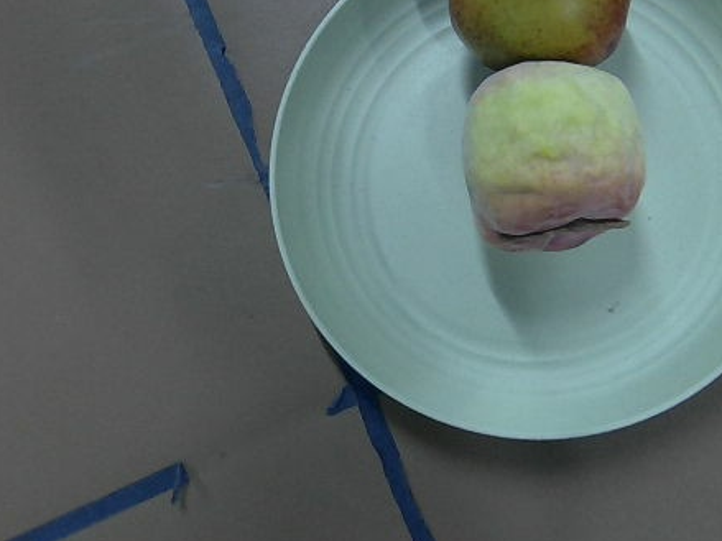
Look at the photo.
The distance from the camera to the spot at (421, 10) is 34.2 cm.
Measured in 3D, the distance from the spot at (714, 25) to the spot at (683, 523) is 21.5 cm.
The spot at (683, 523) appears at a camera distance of 32.1 cm.
